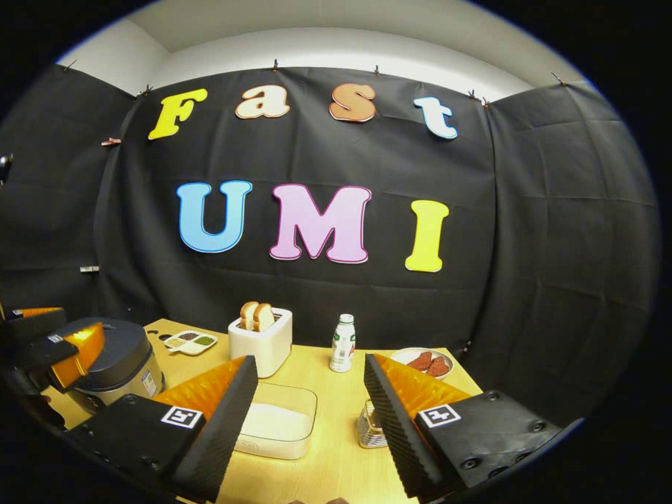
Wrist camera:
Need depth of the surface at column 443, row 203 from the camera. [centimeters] around 89.7 cm
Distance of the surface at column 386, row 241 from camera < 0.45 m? no
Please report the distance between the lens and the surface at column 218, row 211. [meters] around 0.809 m
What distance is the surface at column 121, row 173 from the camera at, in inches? around 24.0 in
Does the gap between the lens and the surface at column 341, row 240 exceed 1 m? no
